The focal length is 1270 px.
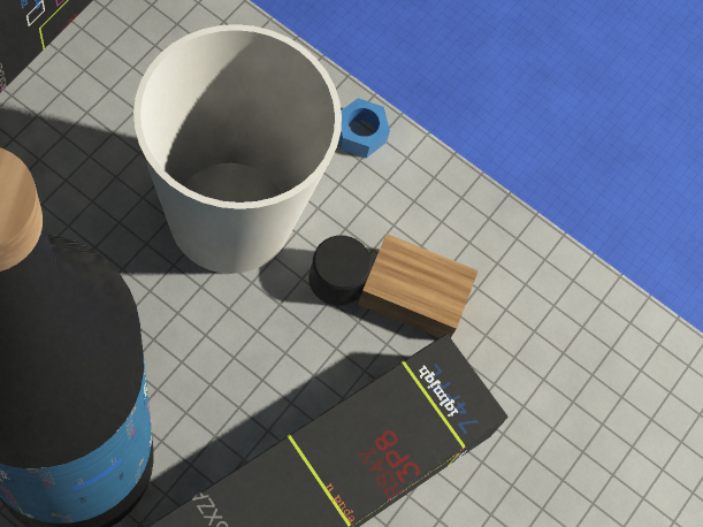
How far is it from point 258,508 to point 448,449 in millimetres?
91

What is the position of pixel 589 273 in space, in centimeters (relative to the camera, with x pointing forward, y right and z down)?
(67.2, 12.5, 0.5)

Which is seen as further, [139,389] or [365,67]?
[365,67]

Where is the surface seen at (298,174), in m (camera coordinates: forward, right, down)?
(0.631, -0.026, -0.044)

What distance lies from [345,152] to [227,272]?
9.5 centimetres

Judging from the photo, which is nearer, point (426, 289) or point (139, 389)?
point (139, 389)

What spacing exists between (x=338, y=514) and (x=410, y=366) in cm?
7.8

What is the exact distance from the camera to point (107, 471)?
49.6 centimetres

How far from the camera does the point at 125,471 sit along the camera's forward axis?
0.52 metres

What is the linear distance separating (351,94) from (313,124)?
105 mm

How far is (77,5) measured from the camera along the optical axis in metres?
0.68

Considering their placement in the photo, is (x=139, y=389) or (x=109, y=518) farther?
(x=109, y=518)

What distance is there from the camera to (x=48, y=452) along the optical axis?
434 millimetres

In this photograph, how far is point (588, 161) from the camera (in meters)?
1.44

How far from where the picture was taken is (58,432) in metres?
0.42

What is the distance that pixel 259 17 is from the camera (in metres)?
0.71

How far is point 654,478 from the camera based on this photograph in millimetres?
635
